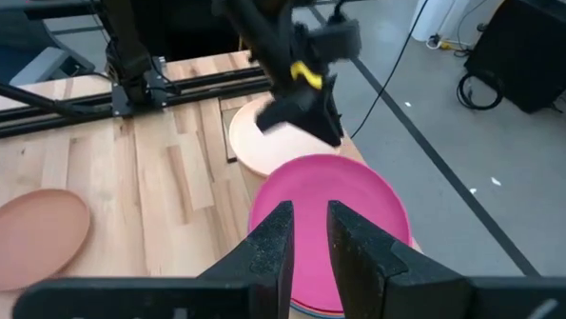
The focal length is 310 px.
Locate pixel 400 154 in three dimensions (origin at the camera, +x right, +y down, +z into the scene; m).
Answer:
(0.734, -0.030, 1.937)

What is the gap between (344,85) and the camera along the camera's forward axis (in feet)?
7.587

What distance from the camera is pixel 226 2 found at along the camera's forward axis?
312mm

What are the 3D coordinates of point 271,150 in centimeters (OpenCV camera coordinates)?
(-1.9, -1.4, 51.3)

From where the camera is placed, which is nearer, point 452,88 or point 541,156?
point 541,156

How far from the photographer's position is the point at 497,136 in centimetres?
210.6

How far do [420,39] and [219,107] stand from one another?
254.1 centimetres

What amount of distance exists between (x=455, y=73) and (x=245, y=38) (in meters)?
2.674

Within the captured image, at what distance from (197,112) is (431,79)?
223.6 cm

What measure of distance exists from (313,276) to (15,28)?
1.630 m

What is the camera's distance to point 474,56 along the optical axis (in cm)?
234.0

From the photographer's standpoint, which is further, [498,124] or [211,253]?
[498,124]

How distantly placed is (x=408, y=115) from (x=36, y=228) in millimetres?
2131

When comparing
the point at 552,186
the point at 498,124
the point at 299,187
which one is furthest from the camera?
the point at 498,124

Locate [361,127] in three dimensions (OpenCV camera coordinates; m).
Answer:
(0.519, -0.216, 2.059)

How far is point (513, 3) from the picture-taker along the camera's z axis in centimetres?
198.9

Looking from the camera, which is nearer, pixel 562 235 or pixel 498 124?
pixel 562 235

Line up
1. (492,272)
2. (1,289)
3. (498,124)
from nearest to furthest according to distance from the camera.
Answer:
(1,289) < (492,272) < (498,124)

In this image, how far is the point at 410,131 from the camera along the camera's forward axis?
206.9 cm

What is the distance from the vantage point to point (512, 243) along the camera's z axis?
162.5 centimetres

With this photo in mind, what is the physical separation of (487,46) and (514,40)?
0.167 meters

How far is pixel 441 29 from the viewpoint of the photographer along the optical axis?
2556mm

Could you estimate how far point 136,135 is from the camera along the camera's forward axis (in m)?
0.708
